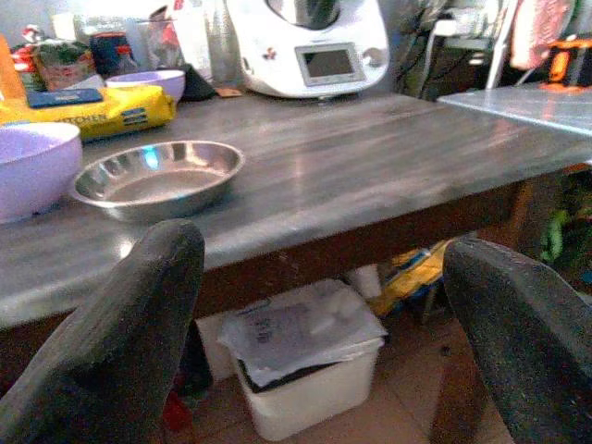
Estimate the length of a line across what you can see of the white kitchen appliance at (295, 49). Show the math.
Actual size ~ 28.5 cm
Endpoints: (240, 49), (388, 49)
Apparent size = 388 - 240 = 148 px
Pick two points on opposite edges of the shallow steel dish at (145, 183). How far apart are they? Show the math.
Actual size ~ 14.4 cm
Endpoints: (70, 195), (239, 169)
Apparent size = sqrt((239 - 70)**2 + (195 - 169)**2) = 171 px
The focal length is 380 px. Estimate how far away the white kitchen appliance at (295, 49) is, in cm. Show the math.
Distance = focal length * actual size / apparent size = 380 * 28.5 / 148 = 73.2 cm
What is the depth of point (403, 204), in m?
0.34
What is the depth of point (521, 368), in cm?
7.0
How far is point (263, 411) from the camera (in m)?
0.78
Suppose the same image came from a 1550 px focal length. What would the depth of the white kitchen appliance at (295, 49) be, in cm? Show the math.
Distance = focal length * actual size / apparent size = 1550 * 28.5 / 148 = 298.5 cm
